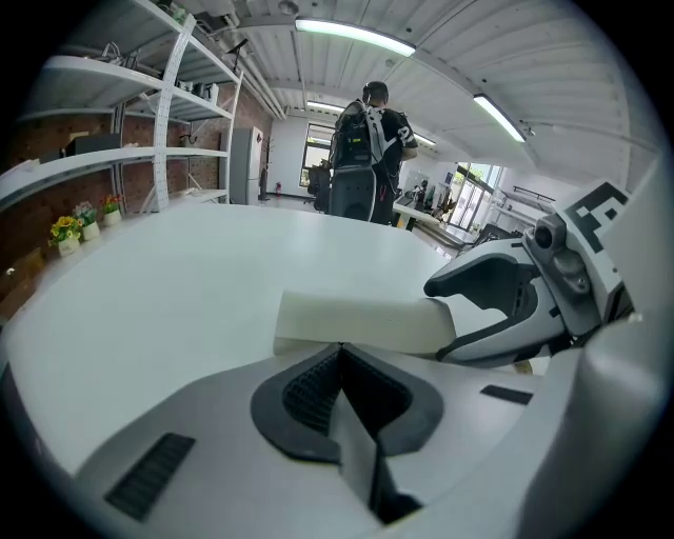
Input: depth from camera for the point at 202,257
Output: ~18.7 centimetres
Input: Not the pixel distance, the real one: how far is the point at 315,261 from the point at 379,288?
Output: ~10.5 centimetres
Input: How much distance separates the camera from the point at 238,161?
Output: ~200.9 centimetres
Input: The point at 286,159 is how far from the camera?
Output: ~412.8 centimetres
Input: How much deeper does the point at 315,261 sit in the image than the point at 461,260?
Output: ~9.1 centimetres
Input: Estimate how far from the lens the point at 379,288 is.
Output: ~21.5 centimetres
